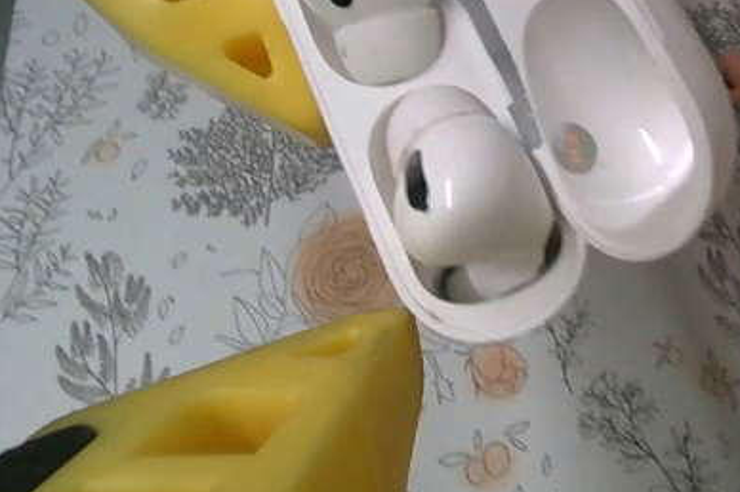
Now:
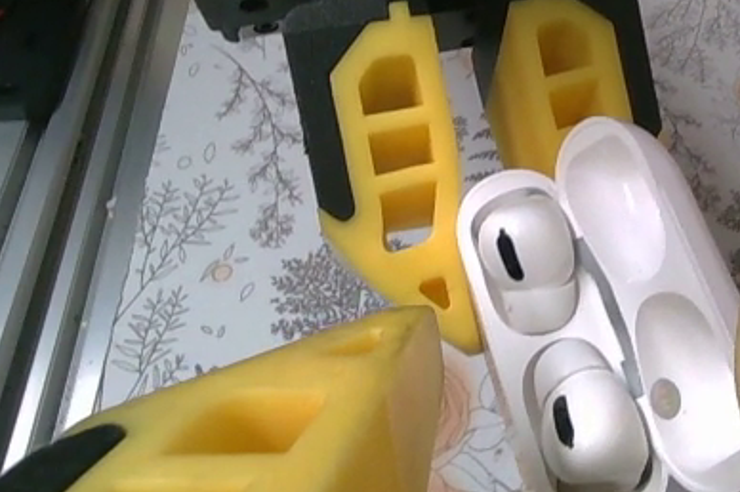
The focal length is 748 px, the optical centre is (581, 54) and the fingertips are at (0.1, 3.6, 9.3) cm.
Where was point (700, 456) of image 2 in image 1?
[626, 210]
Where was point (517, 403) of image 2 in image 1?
[364, 175]
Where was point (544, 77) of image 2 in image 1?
out of view
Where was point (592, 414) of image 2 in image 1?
[460, 170]
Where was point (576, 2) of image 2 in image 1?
out of view
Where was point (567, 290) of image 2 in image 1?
[423, 19]
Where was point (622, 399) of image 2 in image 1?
[509, 151]
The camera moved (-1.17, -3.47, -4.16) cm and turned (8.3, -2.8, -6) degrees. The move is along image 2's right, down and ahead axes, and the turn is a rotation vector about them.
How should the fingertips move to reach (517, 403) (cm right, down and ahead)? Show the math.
Same point in image 1: (364, 175)
Lens distortion: small
With the camera's turn undone = (364, 175) rotated by (-8.3, 2.8, 6) degrees = (379, 265)
Parallax in x = 379 - 517 = -138 px
Pixels from centre = 379 - 581 = -202 px
Depth = (focal length * move right - pixels from centre * move ahead) / parallax = (748 * (-1.17) - (-202) * (-4.16)) / (-138) = (-875.16 - 840.32) / (-138) = -1715.48 / (-138) = 12.4 cm
Right of the camera = (x - centre x) * depth / focal length = (517 - 581) * 12.4 / 748 = -1.1 cm
Down from the camera = (y - centre y) * depth / focal length = (403 - 54) * 12.4 / 748 = 5.8 cm
Offset = (right, down, depth) - fingertips = (-1.1, 5.8, 12.4) - (0.1, 3.6, 9.3) = (-1.2, 2.2, 3.1) cm
Between the fingers? no
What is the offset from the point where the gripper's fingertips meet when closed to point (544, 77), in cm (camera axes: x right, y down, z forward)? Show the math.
Same point in image 1: out of view, so can't triangulate
Estimated depth ≈ 14.7 cm
Right of the camera = (x - centre x) * depth / focal length = (544 - 581) * 14.7 / 748 = -0.7 cm
Down from the camera = (y - centre y) * depth / focal length = (77 - 54) * 14.7 / 748 = 0.5 cm
Offset = (right, down, depth) - fingertips = (-0.7, 0.5, 14.7) - (0.1, 3.6, 9.3) = (-0.8, -3.1, 5.4) cm
Between the fingers? no
